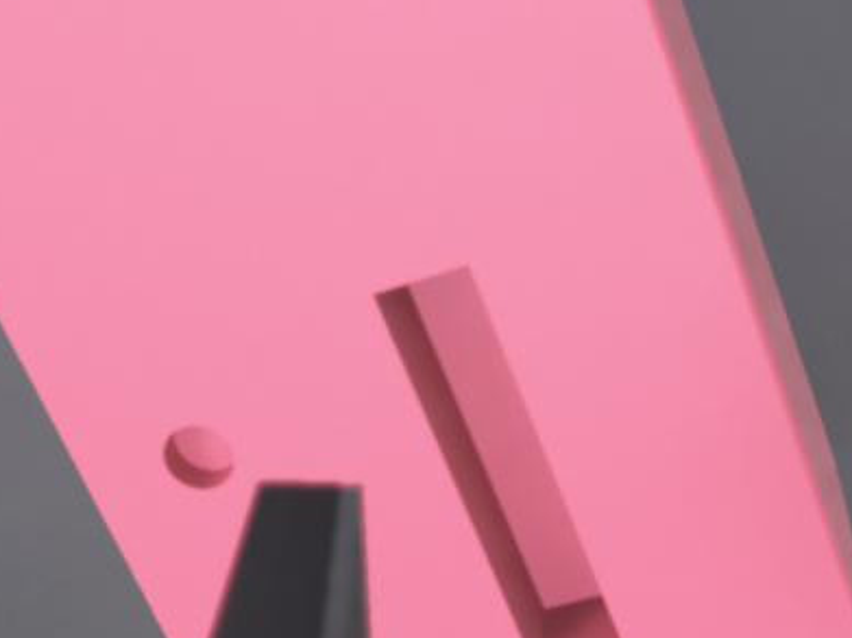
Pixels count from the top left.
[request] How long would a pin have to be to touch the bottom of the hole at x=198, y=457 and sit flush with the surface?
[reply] roughly 0.4 cm
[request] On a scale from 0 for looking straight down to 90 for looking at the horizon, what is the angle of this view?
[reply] roughly 26 degrees
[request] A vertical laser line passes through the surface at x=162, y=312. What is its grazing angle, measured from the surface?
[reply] roughly 90 degrees
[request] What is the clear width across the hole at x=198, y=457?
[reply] roughly 0.7 cm
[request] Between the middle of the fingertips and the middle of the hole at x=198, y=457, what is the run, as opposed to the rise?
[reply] roughly 4.3 cm
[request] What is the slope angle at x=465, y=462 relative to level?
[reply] roughly 90 degrees
